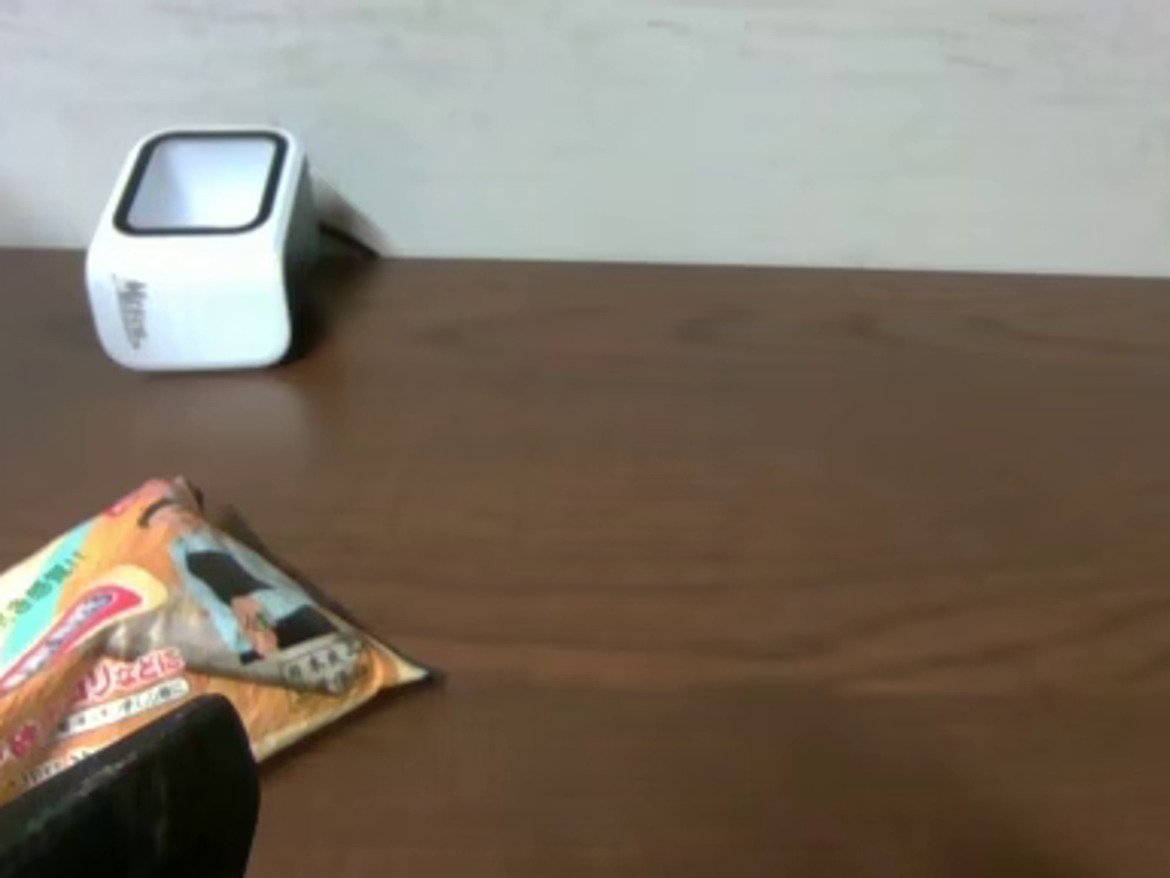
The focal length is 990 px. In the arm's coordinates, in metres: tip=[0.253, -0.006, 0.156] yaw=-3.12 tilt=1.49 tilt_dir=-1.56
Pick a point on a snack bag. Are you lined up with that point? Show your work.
Snack bag: pixel (147, 615)
Going straight down, the gripper lands: below the image
Offset right in the image: about -0.165 m
Offset up in the image: about 0.151 m
Image right, in the arm's axes = (cos(yaw), sin(yaw)) = (cos(-3.12), sin(-3.12)) = (-1.000, -0.022)
Image up, in the arm's axes = (-sin(yaw), cos(yaw)) = (0.022, -1.000)
Move = offset right * image right + offset up * image up = -0.165 * (-1.000, -0.022) + 0.151 * (0.022, -1.000) = (0.168, -0.147) m
Target = tip + move = (0.253, -0.006) + (0.168, -0.147) = (0.421, -0.153) m
Distance to move = sqrt(0.168^2 + (-0.147)^2) = 0.223 m
Lined up (within 0.02 m)? 0.223 >= 0.02, so no
